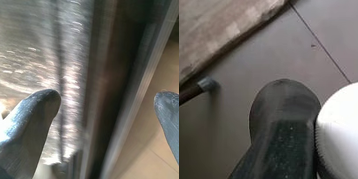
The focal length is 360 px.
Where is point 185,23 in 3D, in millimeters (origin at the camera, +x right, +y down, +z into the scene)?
(-164, -135, 782)

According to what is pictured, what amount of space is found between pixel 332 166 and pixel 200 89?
0.69 meters

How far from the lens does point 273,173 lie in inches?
2.43

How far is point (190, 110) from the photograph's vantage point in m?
0.81

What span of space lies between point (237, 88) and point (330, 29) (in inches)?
8.96

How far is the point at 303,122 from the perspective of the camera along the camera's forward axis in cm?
7.6

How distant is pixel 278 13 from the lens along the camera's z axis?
70.4 cm

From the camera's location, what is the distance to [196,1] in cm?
76.7

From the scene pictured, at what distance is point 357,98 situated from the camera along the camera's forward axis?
81 mm

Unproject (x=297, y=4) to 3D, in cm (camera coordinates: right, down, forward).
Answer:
(5.6, -16.3, 68.7)

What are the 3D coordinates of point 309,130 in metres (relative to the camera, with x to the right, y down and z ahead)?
(0.009, 0.009, 0.075)

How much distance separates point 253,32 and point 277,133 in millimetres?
669

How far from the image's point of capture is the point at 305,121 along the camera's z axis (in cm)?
7.7

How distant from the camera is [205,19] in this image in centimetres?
76.2

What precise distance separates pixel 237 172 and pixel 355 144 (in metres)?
0.03

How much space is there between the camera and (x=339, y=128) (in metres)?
0.08

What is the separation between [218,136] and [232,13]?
25.4cm
